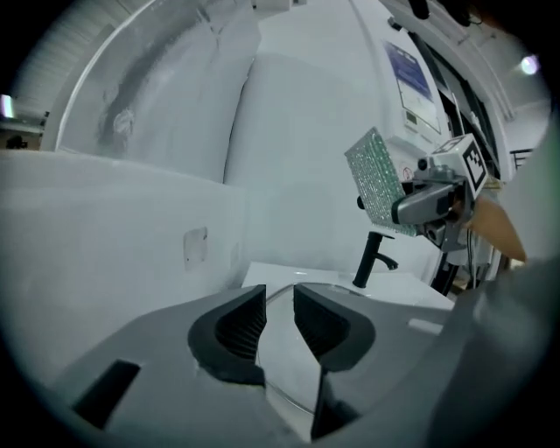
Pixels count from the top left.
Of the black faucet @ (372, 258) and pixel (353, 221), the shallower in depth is the black faucet @ (372, 258).
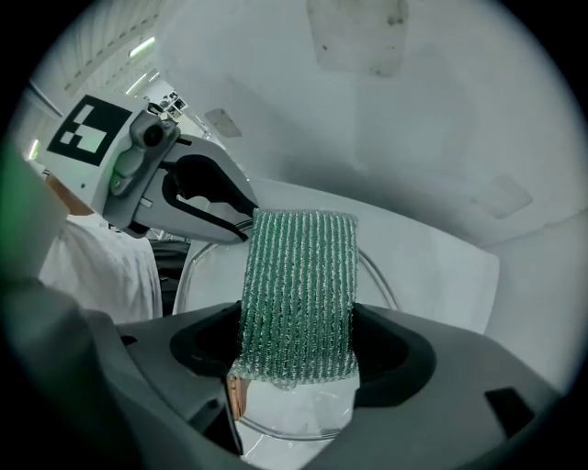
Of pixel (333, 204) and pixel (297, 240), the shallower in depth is pixel (297, 240).
